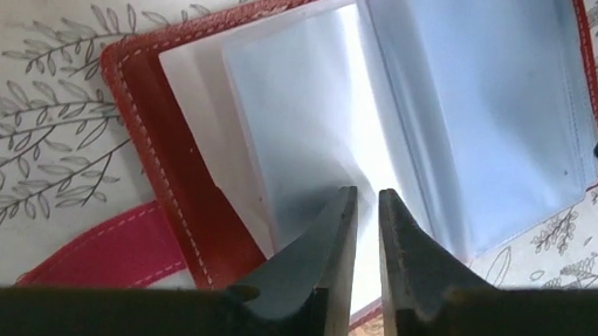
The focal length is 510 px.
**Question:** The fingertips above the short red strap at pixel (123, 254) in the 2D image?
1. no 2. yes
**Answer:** 2

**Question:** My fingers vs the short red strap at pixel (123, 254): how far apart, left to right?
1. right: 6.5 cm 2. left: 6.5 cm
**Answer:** 2

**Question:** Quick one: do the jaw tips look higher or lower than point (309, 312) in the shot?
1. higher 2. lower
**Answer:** 1

